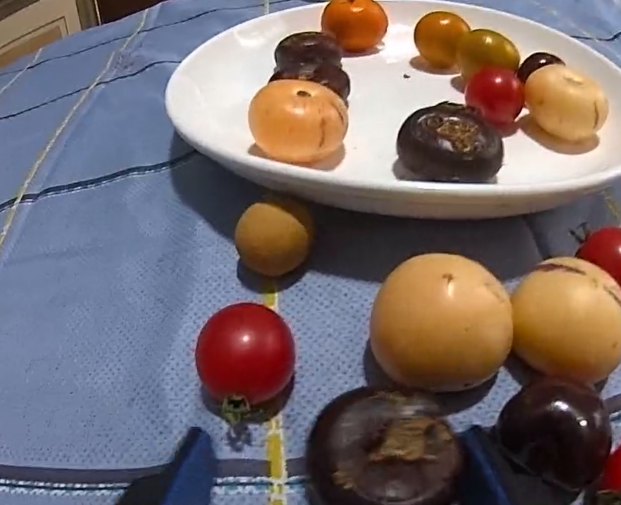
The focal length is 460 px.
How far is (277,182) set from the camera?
15.5cm

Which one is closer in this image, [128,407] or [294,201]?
[128,407]

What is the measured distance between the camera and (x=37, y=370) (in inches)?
5.88

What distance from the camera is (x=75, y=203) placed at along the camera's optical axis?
223mm

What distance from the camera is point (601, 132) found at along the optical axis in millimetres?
193

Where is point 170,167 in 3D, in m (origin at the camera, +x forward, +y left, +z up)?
(0.230, 0.073, 0.046)

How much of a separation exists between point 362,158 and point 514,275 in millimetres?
83

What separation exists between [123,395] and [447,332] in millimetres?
105

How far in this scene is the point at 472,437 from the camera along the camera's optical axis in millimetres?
99

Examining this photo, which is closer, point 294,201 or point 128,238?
point 294,201

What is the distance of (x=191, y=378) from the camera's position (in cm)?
14.0

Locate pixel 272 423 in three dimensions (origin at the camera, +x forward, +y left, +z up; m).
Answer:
(0.126, 0.011, -0.050)

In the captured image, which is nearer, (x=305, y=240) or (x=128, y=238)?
(x=305, y=240)

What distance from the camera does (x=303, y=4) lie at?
44.7 cm

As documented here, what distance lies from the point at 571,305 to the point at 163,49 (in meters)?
0.403

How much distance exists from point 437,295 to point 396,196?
3.9cm

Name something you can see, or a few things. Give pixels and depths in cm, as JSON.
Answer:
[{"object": "dark chestnut", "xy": [385, 464], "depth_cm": 9.5}, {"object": "lone red tomato", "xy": [245, 351], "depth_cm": 11.9}, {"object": "dark purple fruit", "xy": [556, 435], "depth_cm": 9.1}, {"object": "blue checked table", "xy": [45, 279], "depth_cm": 18.4}, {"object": "small tan fruit", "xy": [272, 238], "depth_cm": 15.3}, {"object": "white plate", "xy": [223, 79], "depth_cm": 24.6}]

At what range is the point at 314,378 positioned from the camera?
0.136 meters
